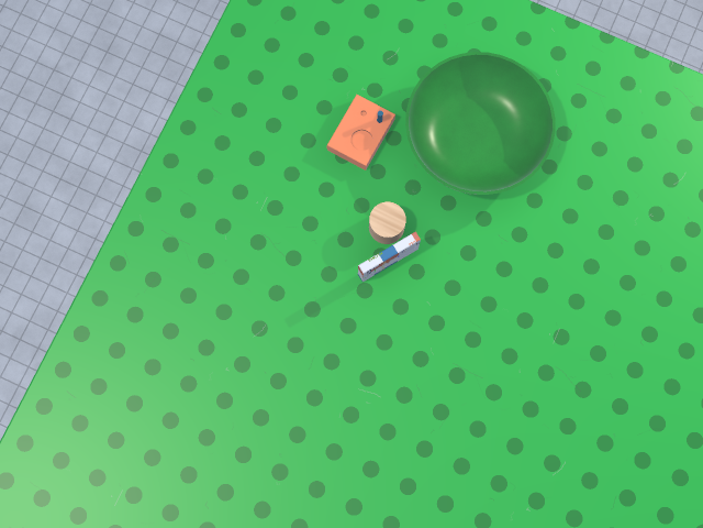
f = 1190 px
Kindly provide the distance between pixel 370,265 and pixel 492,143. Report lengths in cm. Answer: roughly 18.6cm
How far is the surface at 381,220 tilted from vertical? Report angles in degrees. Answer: roughly 90 deg
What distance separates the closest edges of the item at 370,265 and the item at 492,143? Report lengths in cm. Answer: roughly 5.5cm
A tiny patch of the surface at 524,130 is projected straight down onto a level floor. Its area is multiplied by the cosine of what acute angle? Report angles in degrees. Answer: roughly 31 deg
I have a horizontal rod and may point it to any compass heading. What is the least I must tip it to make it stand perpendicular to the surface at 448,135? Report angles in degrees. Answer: roughly 90 deg
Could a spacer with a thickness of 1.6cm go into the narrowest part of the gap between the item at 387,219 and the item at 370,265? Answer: no
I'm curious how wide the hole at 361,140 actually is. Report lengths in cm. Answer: roughly 2.2cm
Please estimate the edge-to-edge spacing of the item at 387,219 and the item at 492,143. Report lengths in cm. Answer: roughly 4.2cm
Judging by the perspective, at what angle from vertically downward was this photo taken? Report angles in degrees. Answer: roughly 12 deg
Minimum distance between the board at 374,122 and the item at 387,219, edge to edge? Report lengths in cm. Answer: roughly 4.4cm
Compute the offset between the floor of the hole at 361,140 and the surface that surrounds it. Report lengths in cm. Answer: roughly 0.3cm
